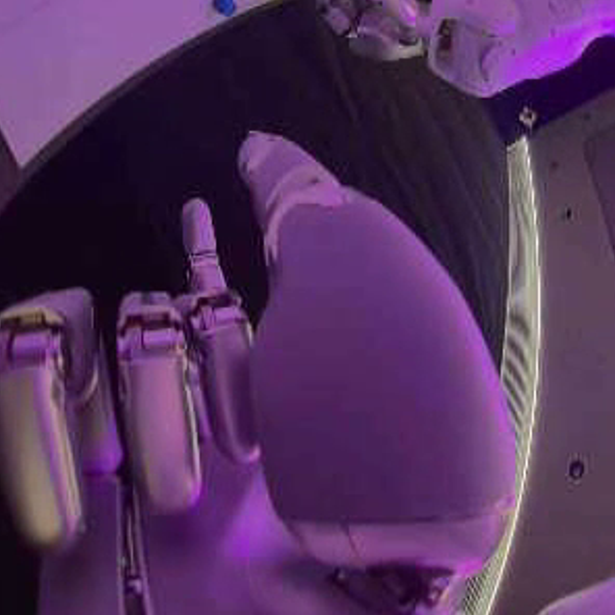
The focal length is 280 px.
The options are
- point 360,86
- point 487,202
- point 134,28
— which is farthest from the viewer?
point 487,202

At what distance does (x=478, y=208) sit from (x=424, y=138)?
2.024ft

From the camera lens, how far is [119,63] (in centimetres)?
17.5

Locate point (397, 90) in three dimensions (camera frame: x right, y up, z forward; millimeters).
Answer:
(448, 801, 1123)

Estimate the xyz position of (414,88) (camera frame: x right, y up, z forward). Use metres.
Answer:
(0.582, 0.889, 1.220)

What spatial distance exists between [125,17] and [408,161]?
1180mm

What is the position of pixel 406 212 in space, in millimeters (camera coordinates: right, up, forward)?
(404, 296, 1072)

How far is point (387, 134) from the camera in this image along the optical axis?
104.0cm

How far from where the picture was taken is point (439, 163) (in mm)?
1278

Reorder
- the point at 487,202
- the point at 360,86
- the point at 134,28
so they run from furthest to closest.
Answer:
the point at 487,202 → the point at 360,86 → the point at 134,28

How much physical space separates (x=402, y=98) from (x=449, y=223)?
541 mm

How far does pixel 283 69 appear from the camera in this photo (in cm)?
75.7

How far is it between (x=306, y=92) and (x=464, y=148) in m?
1.235

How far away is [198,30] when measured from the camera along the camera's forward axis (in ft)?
0.786

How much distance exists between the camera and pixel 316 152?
2.674 ft

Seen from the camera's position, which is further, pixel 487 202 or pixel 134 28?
pixel 487 202

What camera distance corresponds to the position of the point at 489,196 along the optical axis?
1.673 m

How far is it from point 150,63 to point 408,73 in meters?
1.430

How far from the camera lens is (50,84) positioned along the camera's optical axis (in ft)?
0.389

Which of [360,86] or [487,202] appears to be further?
[487,202]

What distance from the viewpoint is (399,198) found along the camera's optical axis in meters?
1.054

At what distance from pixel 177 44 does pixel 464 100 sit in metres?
2.119
